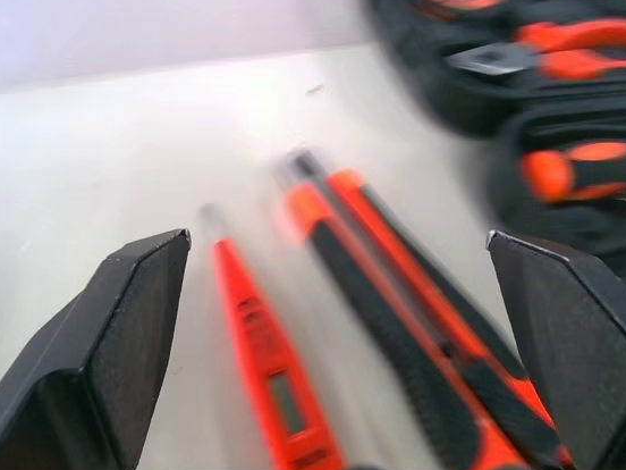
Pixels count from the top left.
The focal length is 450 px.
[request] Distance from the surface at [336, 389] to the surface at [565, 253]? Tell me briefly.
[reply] distance from the surface at [565, 253] to the surface at [336, 389] is roughly 7.2 cm
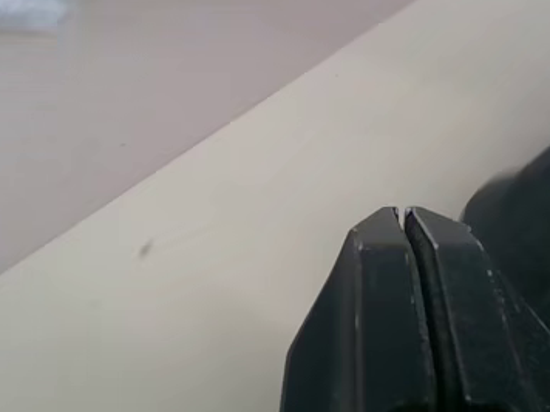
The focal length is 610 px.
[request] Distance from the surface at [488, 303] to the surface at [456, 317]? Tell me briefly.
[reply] distance from the surface at [456, 317] to the surface at [488, 303] is roughly 0.5 cm
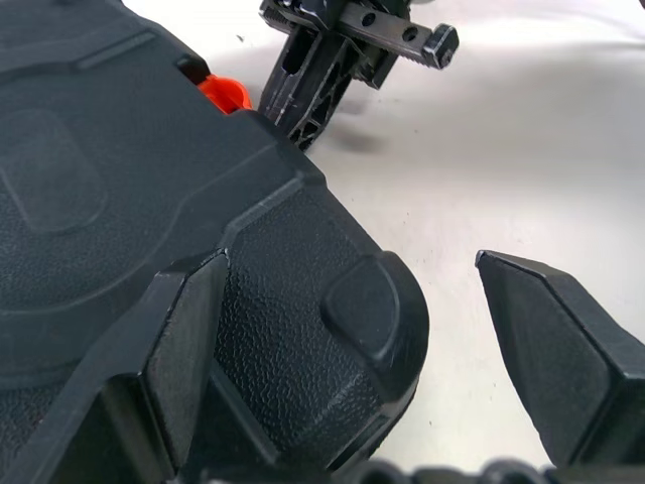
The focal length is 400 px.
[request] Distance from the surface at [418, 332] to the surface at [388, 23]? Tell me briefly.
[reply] distance from the surface at [388, 23] to the surface at [418, 332] is roughly 11.6 cm
